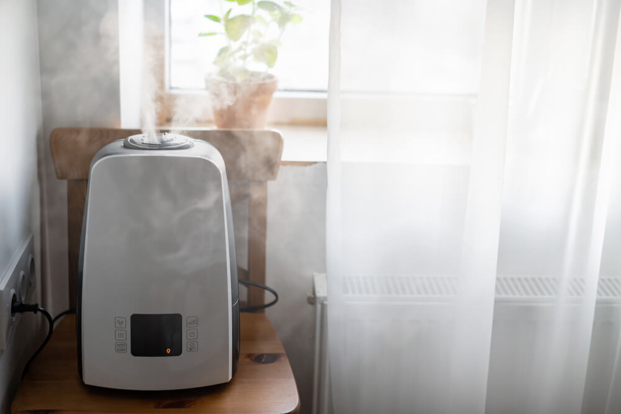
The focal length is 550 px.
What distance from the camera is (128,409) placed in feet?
2.74

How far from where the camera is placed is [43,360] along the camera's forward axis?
950mm

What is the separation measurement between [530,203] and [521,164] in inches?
3.1

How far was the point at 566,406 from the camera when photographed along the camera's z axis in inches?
44.3

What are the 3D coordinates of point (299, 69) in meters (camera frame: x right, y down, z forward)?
(-0.03, -0.34, 1.36)

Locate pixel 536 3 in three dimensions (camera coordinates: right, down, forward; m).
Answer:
(0.38, -0.34, 0.93)

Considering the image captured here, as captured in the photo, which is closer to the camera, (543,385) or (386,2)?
(386,2)

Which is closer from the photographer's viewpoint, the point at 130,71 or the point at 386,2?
the point at 386,2

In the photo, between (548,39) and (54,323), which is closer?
(548,39)

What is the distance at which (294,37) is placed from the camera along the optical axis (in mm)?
1319

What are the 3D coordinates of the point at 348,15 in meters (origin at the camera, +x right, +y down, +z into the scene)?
(0.06, -0.31, 0.91)

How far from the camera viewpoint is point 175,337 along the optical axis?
2.72ft

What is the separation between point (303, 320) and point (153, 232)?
0.59 m

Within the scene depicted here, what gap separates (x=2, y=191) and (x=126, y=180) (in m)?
0.22

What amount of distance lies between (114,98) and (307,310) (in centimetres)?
62

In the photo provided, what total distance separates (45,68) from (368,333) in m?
0.79

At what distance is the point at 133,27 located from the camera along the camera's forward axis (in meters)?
1.13

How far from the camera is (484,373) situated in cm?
105

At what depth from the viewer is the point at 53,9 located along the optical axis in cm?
102

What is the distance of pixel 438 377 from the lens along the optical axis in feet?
3.57

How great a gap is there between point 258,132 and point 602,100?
0.62 meters
